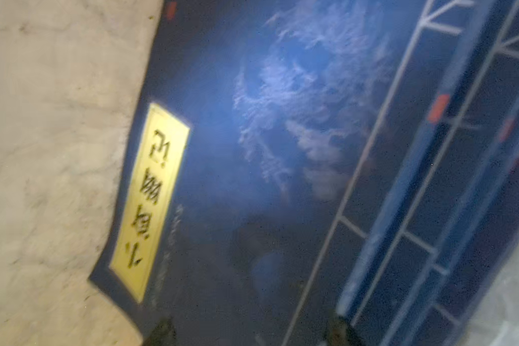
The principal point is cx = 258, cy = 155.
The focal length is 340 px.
**Tell me the x, y, z offset in inches from the gripper's fingertips to the yellow title label, along camera axes x right, y up, z backward.**
(-1.8, 2.3, -2.9)

**Could you estimate how far the blue book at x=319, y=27 is from the gripper's fingertips in each direction? Please give signed x, y, z in inches, where the axes are x right, y up, z backward.**
(0.8, 3.4, -0.6)

